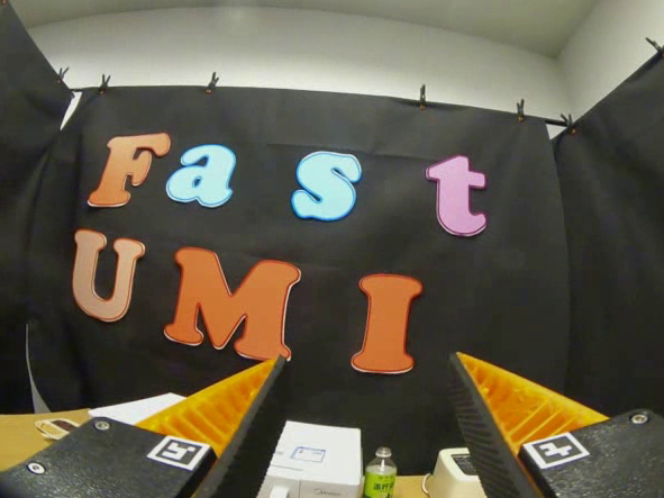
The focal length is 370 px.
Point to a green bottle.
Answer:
(379,482)

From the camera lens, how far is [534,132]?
3.325 feet

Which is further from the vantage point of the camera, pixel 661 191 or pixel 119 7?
pixel 119 7

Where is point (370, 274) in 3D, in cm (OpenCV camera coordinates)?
(9.7, 7.7, 91.4)

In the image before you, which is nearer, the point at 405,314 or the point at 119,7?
the point at 405,314

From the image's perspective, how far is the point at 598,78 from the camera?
4.318 feet

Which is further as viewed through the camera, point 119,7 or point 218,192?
point 119,7

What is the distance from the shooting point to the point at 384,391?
836mm

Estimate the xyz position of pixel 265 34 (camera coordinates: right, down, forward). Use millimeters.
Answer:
(-439, -1420, 1743)

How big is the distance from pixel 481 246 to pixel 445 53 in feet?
5.083

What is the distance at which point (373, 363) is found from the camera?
2.813 ft

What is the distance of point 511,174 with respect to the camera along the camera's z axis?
97.3 cm

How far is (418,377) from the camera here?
842 mm

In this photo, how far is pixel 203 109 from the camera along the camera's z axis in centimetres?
102.5

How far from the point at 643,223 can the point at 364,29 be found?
192.6 centimetres

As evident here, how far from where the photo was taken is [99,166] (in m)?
0.917

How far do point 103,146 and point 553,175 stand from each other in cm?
144.2

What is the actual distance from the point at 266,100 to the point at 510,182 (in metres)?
0.830
